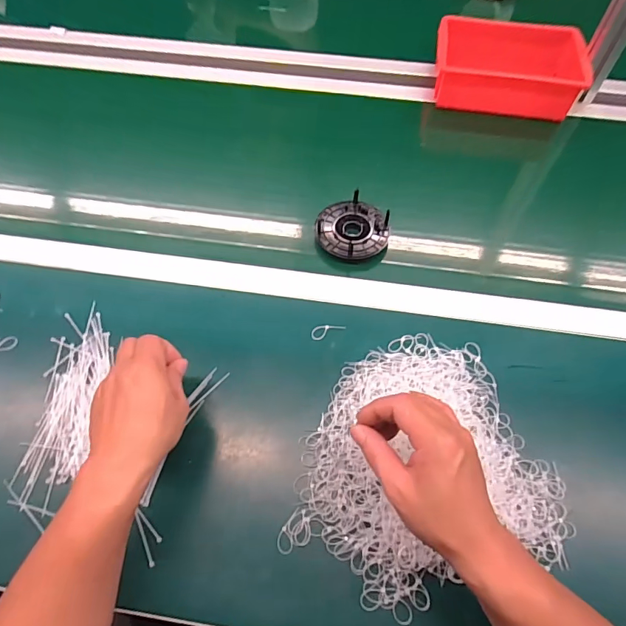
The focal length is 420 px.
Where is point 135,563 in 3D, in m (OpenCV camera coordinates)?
(-0.163, 0.231, 0.392)

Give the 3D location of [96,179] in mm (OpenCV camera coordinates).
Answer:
(-529, -326, 1044)

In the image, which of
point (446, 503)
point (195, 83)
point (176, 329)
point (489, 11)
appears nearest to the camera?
point (446, 503)

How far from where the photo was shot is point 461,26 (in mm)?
727

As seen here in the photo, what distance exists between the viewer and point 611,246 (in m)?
1.75

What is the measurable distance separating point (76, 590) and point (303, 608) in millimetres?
187

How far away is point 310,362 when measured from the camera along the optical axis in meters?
0.49

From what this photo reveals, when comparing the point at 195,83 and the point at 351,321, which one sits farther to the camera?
the point at 195,83

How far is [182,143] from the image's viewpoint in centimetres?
109.6

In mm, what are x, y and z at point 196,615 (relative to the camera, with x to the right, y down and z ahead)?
(-102, 267, 374)

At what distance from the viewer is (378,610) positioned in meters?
0.37

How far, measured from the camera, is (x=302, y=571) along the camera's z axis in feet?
1.28

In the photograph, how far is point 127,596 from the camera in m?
0.38

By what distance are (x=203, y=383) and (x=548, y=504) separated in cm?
38.2

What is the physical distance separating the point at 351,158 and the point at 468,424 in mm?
797

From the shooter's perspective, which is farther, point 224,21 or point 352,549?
point 224,21

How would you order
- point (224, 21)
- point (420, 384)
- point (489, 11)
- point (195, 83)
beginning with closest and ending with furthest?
point (420, 384)
point (489, 11)
point (195, 83)
point (224, 21)

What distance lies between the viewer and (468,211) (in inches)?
39.48

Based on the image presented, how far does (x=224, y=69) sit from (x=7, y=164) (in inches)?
20.90

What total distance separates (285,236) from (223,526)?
1.218 feet

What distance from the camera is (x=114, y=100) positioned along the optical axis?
3.211ft

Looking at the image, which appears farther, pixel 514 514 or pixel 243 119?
pixel 243 119

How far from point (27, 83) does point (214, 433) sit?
855mm
